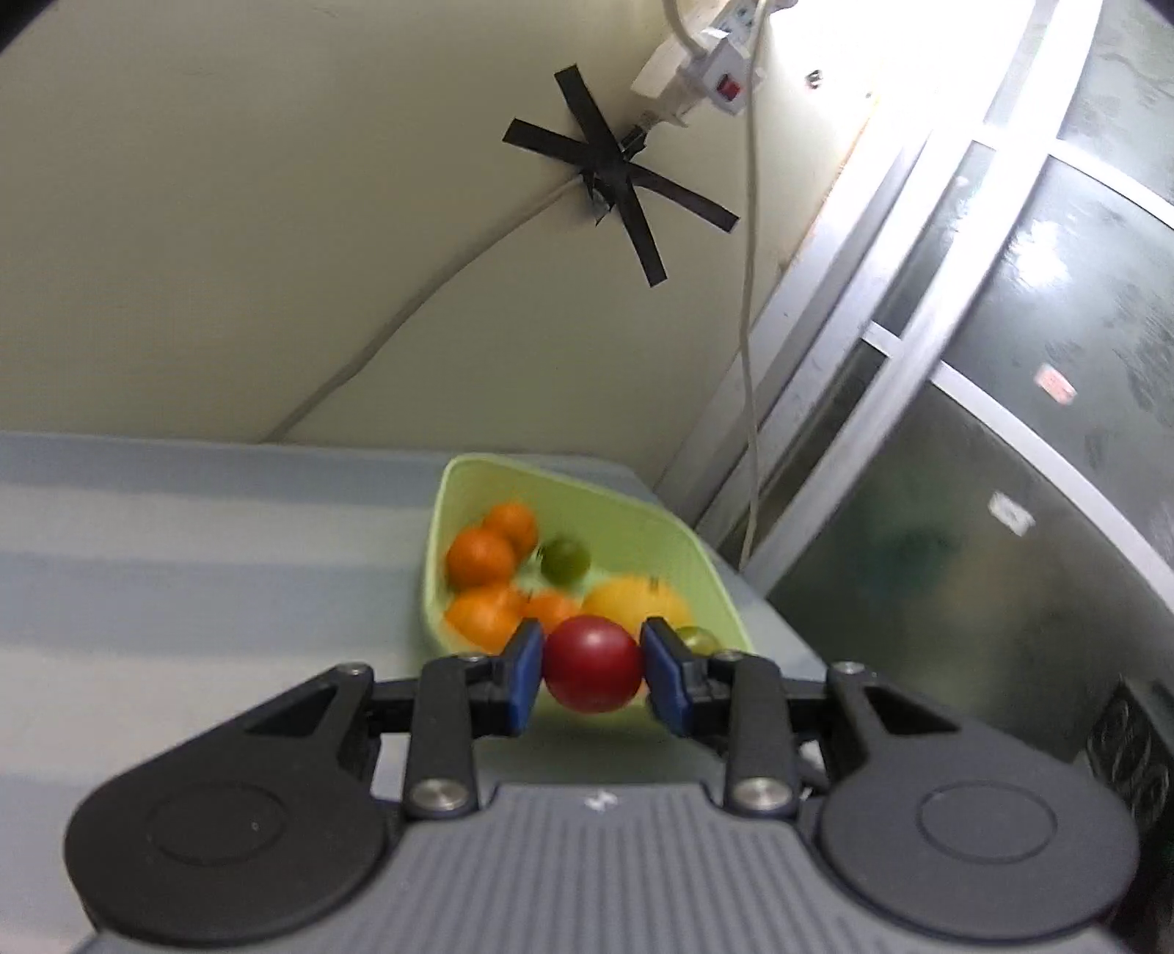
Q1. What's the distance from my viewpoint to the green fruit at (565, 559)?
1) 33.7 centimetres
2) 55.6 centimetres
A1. 1

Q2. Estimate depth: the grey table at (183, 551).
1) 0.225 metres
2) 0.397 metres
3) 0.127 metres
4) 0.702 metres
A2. 1

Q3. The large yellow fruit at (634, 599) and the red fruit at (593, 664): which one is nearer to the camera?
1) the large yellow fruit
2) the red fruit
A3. 2

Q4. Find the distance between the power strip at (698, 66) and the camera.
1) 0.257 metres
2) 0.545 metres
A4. 1

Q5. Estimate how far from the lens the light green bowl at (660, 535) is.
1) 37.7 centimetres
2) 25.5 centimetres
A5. 1

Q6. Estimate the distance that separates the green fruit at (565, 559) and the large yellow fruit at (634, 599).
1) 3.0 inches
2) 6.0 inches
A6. 1

